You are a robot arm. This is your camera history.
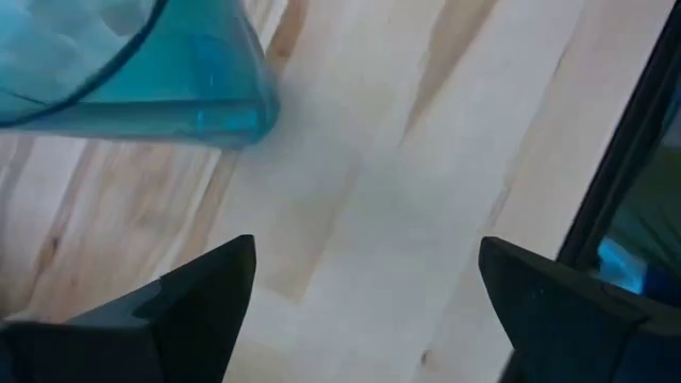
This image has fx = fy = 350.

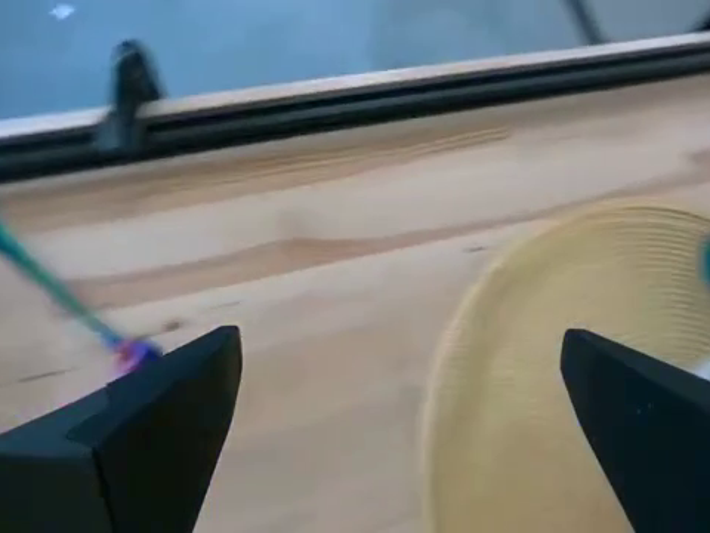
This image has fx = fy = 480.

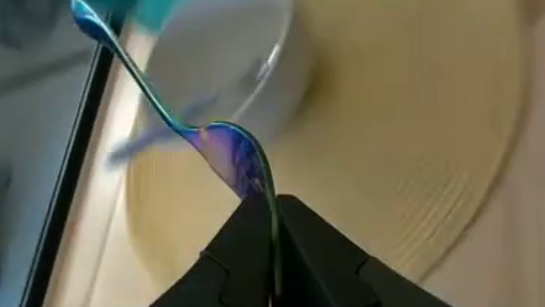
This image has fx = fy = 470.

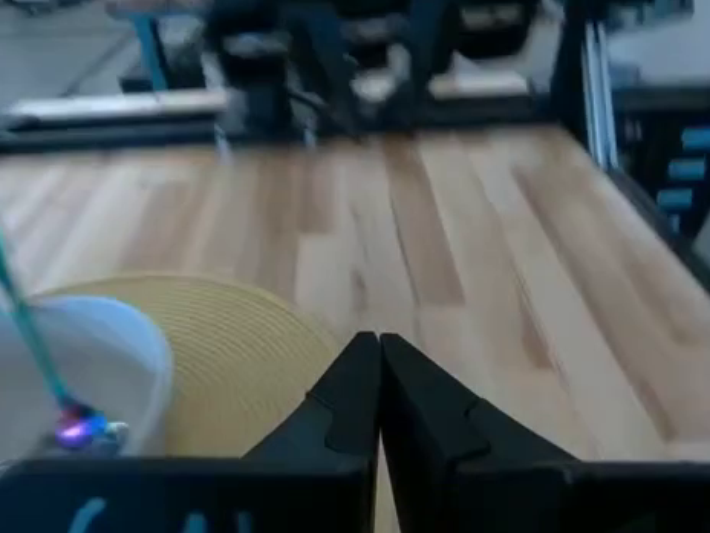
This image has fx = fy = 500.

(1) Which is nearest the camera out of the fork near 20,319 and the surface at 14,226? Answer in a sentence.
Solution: That's the fork near 20,319.
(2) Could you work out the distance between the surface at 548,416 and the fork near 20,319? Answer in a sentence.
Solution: My estimate is 0.319 metres.
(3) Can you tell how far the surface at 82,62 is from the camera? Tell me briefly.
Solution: 3.656 metres or so.
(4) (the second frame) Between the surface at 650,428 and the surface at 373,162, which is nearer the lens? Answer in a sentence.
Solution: The surface at 650,428 is nearer the lens.
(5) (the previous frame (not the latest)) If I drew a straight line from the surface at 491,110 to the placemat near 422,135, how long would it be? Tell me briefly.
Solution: Estimated: 0.040 metres.
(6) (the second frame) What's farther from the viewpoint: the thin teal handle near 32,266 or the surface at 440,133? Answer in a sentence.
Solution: I'd go with the surface at 440,133.
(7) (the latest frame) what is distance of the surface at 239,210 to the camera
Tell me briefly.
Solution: 0.502 metres from the camera.
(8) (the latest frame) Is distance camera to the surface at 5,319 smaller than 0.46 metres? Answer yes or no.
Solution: yes
